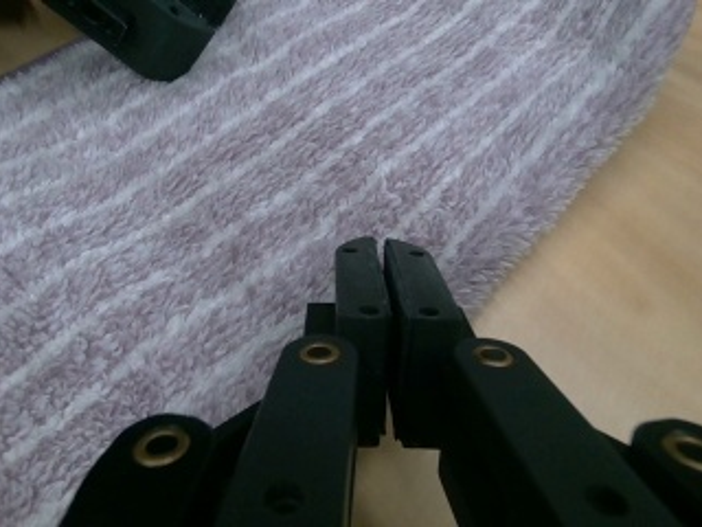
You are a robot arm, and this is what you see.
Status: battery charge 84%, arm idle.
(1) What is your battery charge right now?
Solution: My battery charge is 84%.
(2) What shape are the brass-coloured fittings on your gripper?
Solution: They are round, like rings.
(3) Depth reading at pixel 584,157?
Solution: 12.9 cm.
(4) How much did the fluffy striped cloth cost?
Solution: I can't tell its price from a photo.
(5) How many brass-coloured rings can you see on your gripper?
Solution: I can see four brass-coloured rings on my gripper.
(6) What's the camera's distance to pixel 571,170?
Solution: 12.5 cm.
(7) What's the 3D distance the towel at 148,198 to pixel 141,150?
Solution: 1.8 cm.
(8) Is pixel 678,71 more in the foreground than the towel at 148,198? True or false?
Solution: False.
